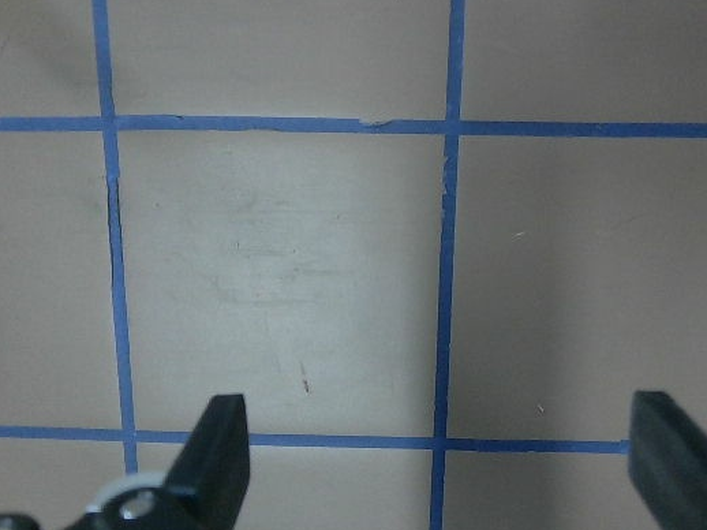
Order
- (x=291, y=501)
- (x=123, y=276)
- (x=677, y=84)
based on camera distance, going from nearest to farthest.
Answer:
1. (x=677, y=84)
2. (x=123, y=276)
3. (x=291, y=501)

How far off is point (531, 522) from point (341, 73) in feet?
1.21

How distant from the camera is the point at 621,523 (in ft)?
1.60

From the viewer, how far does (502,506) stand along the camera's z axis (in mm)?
493

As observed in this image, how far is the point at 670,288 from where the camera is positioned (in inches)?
17.53

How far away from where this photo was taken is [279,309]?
1.543ft

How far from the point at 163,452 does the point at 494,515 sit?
261 millimetres

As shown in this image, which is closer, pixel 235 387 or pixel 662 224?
pixel 662 224

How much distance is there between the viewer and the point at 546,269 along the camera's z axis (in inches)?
17.68

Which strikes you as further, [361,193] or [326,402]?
[326,402]

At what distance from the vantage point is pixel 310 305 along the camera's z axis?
46.8 cm

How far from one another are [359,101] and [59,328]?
0.28 meters

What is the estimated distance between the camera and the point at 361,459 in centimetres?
49.3

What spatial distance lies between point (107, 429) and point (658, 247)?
0.43 meters

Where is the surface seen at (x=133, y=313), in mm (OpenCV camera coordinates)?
(-161, 35, 479)

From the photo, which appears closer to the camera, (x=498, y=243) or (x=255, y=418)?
(x=498, y=243)

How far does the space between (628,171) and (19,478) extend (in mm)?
514

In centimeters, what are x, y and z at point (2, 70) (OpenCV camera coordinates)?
(-24.0, -13.3, 44.7)

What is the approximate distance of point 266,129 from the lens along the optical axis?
44.2 centimetres

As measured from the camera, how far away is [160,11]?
16.92 inches

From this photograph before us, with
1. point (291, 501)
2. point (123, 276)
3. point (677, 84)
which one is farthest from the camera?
point (291, 501)

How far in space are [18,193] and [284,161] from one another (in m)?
0.19

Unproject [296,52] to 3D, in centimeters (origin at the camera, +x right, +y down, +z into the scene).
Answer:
(-3.8, -14.3, 42.9)
